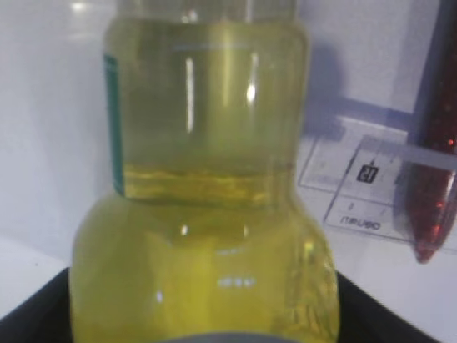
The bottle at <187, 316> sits 1.6 inches from the gripper's fingertips.
